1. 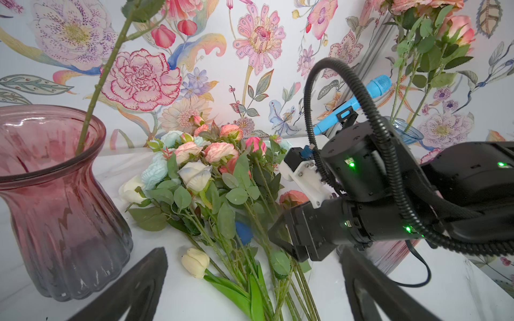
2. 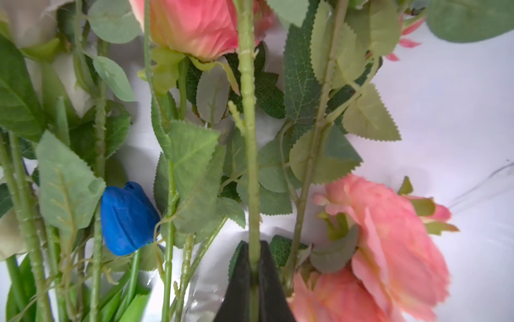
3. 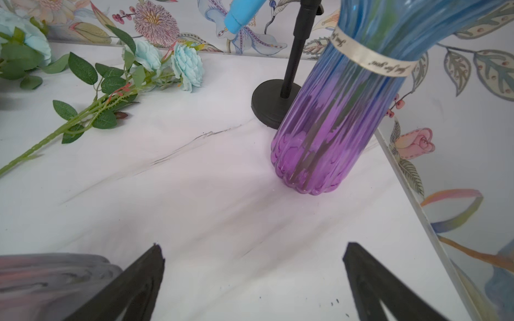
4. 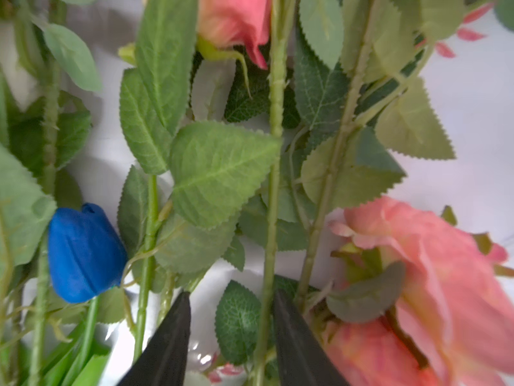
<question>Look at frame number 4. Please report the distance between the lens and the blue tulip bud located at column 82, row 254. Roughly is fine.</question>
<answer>Approximately 9 centimetres.</answer>
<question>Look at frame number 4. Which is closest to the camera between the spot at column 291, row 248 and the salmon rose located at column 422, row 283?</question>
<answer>The salmon rose located at column 422, row 283 is the nearer one.</answer>
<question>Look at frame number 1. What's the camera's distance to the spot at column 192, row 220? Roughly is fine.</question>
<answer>I'd say 32 centimetres.</answer>
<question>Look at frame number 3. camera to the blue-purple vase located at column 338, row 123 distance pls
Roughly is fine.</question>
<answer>The depth is 17 centimetres.</answer>
